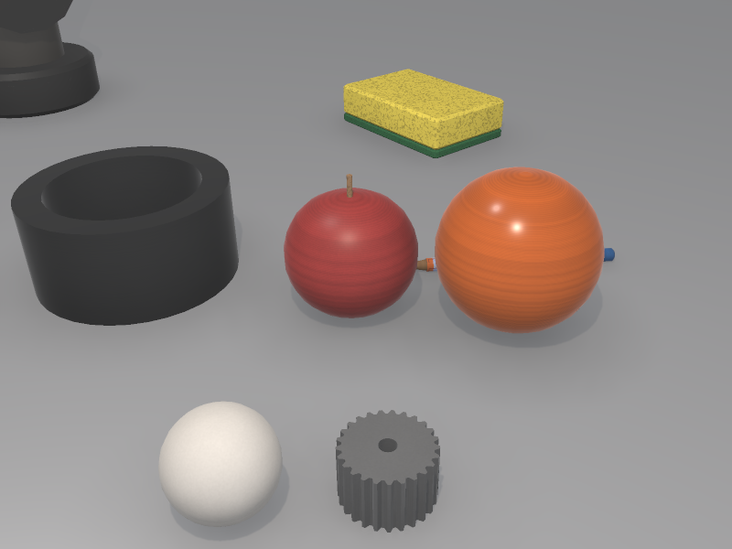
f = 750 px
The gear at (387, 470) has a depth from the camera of 9in.
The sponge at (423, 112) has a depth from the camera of 20in.
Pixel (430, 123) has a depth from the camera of 20in.
